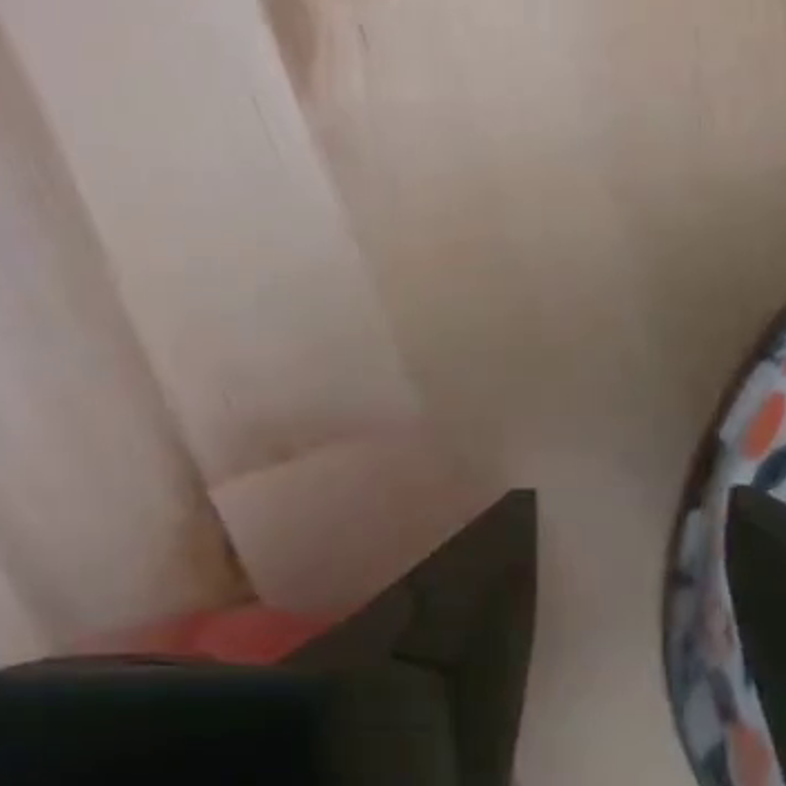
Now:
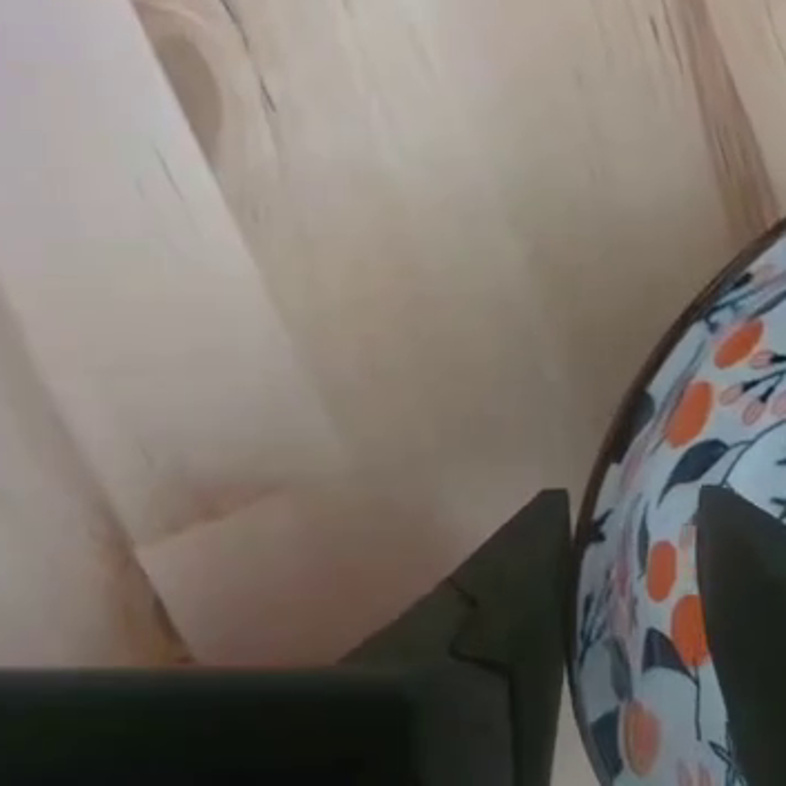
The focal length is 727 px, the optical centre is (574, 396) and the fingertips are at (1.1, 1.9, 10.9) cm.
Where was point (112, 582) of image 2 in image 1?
[184, 518]
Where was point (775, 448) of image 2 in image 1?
out of view
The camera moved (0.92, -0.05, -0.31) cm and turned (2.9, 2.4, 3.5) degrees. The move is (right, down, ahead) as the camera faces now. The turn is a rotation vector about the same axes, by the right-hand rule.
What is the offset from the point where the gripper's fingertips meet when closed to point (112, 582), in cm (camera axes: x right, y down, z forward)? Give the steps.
Same point in image 1: (184, 518)
Lens distortion: small
Corrected for the turn = (184, 518) rotated by (-2.9, -2.4, -3.5) degrees = (149, 585)
Disparity in x = 149 - 112 = 37 px
Pixels from centre = 149 - 574 = -425 px
Depth = (focal length * move right - pixels from centre * move ahead) / disparity = (727 * 0.92 - (-425) * (-0.31)) / 37 = (668.84 - 131.75) / 37 = 537.09 / 37 = 14.5 cm
Right of the camera = (x - centre x) * depth / focal length = (112 - 574) * 14.5 / 727 = -9.2 cm
Down from the camera = (y - centre y) * depth / focal length = (582 - 396) * 14.5 / 727 = 3.7 cm
Offset = (right, down, depth) - fingertips = (-9.2, 3.7, 14.5) - (1.1, 1.9, 10.9) = (-10.3, 1.8, 3.6) cm
Between the fingers? no
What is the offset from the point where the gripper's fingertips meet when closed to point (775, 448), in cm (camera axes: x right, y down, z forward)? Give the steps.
Same point in image 1: out of view, so can't triangulate
Depth by eye ~ 12.8 cm
Right of the camera = (x - centre x) * depth / focal length = (775 - 574) * 12.8 / 727 = 3.5 cm
Down from the camera = (y - centre y) * depth / focal length = (448 - 396) * 12.8 / 727 = 0.9 cm
Offset = (right, down, depth) - fingertips = (3.5, 0.9, 12.8) - (1.1, 1.9, 10.9) = (2.4, -1.0, 1.9) cm
Between the fingers? no
